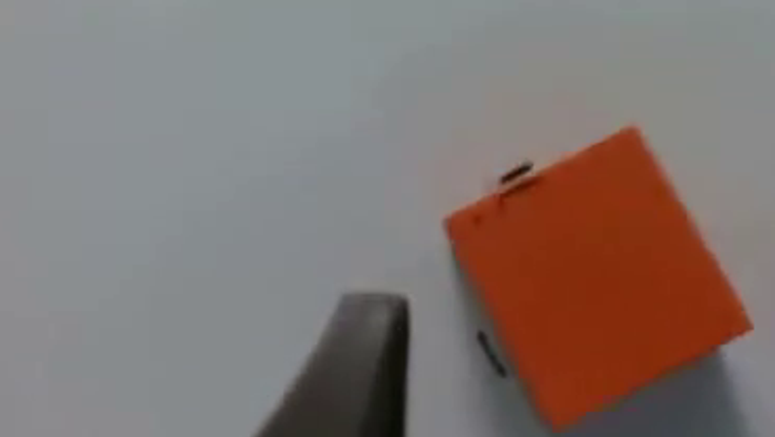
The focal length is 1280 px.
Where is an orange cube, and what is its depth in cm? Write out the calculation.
Position in the image: (589, 265)
Edge pixels: (541, 171), (650, 380)
Size in pixels = sqrt((650 - 541)**2 + (380 - 171)**2) = 236 px
Physical size ~ 4.9 cm
Depth = focal length * physical size / size in pixels = 1280 * 4.9 / 236 = 26.6 cm
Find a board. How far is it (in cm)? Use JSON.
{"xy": [160, 59], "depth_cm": 34.8}
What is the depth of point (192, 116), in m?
0.342
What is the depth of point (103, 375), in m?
0.320
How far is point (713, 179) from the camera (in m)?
0.329
